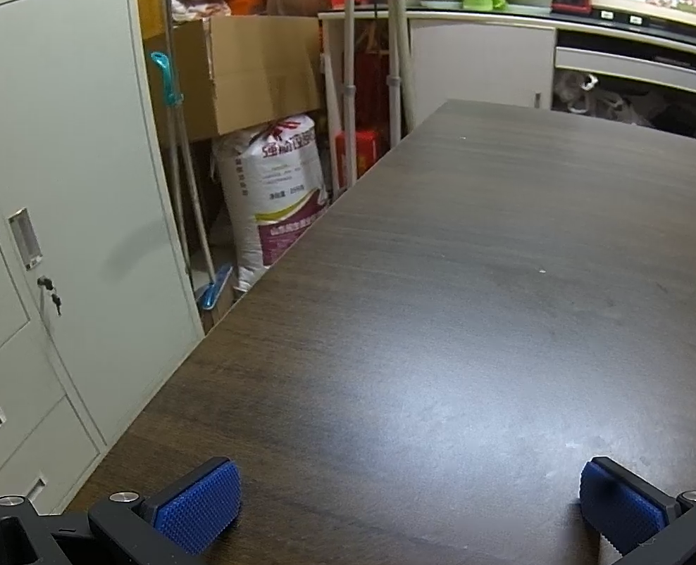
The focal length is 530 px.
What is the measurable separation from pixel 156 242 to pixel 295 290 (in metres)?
0.95

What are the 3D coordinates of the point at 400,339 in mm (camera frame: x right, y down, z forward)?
(21, 23, 207)

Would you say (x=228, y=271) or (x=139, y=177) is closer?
(x=139, y=177)

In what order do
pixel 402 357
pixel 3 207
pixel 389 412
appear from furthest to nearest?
pixel 3 207
pixel 402 357
pixel 389 412

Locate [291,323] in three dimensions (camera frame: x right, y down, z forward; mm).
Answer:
(-24, 17, 222)

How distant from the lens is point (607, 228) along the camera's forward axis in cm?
27.9

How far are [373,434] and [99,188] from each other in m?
0.93

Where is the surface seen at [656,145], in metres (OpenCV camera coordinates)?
(0.285, -0.139, 0.425)

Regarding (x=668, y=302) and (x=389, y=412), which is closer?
(x=389, y=412)

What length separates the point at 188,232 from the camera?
1.48m

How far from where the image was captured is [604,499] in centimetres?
11.4

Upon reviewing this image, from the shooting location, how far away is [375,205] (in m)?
0.32

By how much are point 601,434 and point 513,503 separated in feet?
0.14

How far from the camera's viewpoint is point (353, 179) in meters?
1.57

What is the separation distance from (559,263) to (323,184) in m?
1.46

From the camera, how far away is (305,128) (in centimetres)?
156.2

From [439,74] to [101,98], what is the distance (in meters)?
0.95

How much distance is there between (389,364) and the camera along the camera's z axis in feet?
0.64

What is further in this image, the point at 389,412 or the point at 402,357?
the point at 402,357

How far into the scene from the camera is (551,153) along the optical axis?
39.4 cm

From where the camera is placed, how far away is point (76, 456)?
0.92 metres

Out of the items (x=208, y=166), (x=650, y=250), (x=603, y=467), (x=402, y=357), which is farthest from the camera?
(x=208, y=166)

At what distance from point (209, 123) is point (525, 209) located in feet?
3.81
